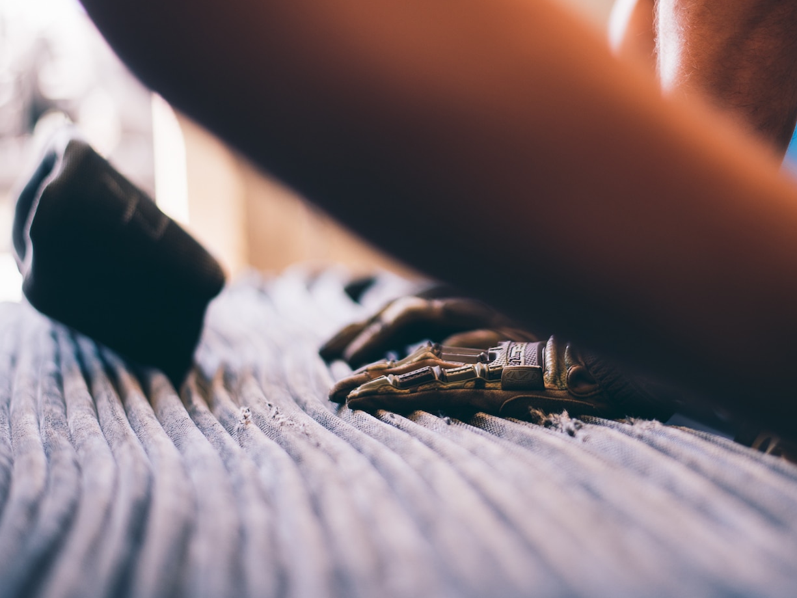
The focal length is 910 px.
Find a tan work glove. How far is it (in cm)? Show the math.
Pixel: (496, 383)
Edge pixels: (339, 383), (662, 409)
Apparent size = √((662 − 339)² + (409 − 383)²) = 324 px
Physical size ≈ 19.5 cm
Depth = focal length × physical size / apparent size = 910 × 19.5 / 324 = 54.8 cm
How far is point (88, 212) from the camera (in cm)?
62.2
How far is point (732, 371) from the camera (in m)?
0.333
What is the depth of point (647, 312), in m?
0.336
